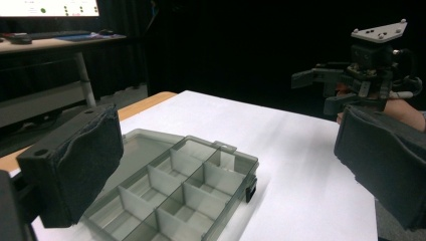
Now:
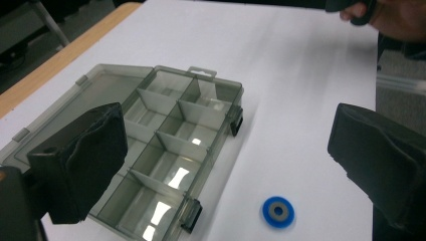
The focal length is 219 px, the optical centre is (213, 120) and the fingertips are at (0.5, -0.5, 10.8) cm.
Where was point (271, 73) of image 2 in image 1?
[281, 159]
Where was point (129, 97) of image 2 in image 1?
[159, 156]
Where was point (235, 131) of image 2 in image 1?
[249, 196]
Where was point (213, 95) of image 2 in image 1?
[231, 167]
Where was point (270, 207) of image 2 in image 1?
out of view
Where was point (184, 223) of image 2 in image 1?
out of view
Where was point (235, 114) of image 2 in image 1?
[250, 182]
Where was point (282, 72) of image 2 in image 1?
[290, 160]
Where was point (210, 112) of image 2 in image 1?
[229, 177]
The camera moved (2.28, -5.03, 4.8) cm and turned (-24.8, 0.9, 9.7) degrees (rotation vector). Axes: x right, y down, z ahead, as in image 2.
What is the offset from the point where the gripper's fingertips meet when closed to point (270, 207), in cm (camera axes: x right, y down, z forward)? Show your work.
Same point in image 1: out of view, so can't triangulate
Depth by eye ≈ 20.8 cm
Right of the camera = (x - centre x) * depth / focal length = (270 - 213) * 20.8 / 219 = 5.4 cm
Down from the camera = (y - centre y) * depth / focal length = (207 - 120) * 20.8 / 219 = 8.3 cm
Offset = (right, down, depth) - fingertips = (5.4, 8.3, 20.8) - (0.5, -0.5, 10.8) = (4.9, 8.8, 10.0) cm
Between the fingers? no
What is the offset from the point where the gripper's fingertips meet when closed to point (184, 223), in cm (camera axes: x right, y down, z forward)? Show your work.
Same point in image 1: out of view, so can't triangulate
Depth by eye ≈ 18.9 cm
Right of the camera = (x - centre x) * depth / focal length = (184 - 213) * 18.9 / 219 = -2.5 cm
Down from the camera = (y - centre y) * depth / focal length = (223 - 120) * 18.9 / 219 = 8.9 cm
Offset = (right, down, depth) - fingertips = (-2.5, 8.9, 18.9) - (0.5, -0.5, 10.8) = (-3.0, 9.4, 8.1) cm
Between the fingers? no
